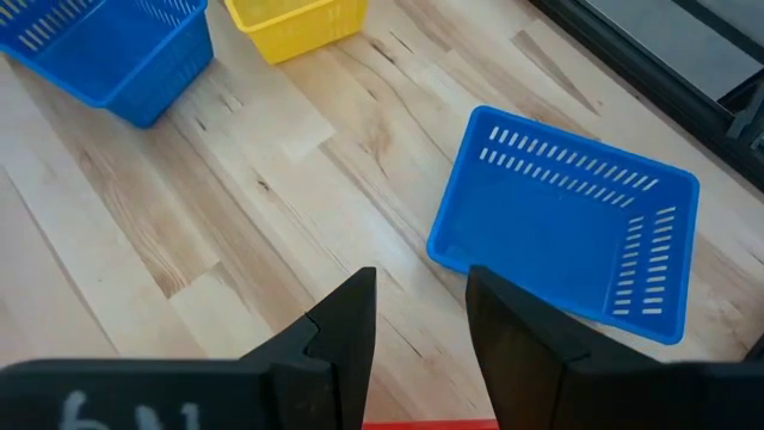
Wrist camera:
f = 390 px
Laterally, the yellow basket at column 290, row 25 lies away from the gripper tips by 8 cm to the left.
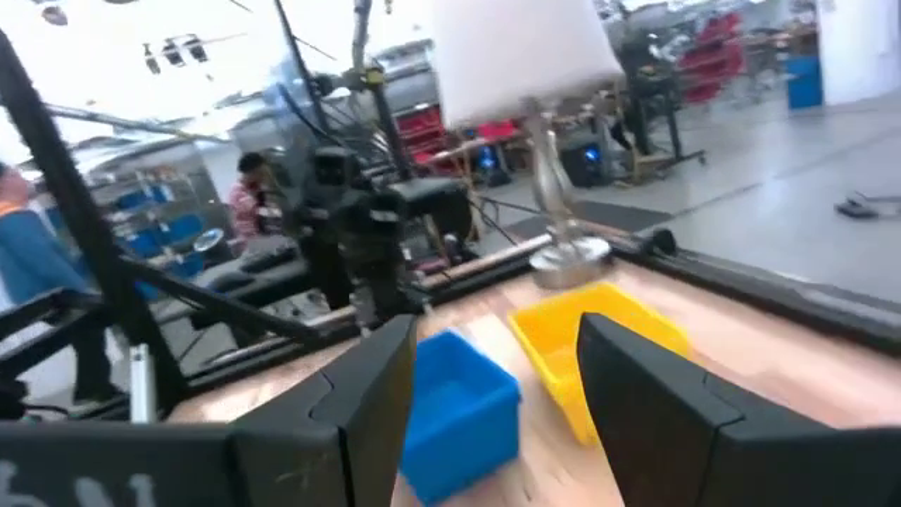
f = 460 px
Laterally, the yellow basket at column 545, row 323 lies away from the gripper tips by 9 cm to the right.
